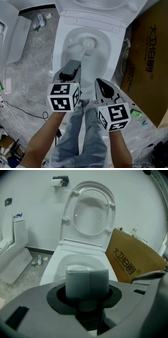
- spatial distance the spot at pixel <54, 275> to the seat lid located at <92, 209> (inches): 18.9
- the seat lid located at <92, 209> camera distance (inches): 11.7
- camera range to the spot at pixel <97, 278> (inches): 2.6
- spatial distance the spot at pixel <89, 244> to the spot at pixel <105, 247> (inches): 5.4
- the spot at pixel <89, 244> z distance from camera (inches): 14.7
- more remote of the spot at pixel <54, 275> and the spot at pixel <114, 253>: spot at pixel <114, 253>
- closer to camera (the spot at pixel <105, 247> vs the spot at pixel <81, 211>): spot at pixel <81, 211>
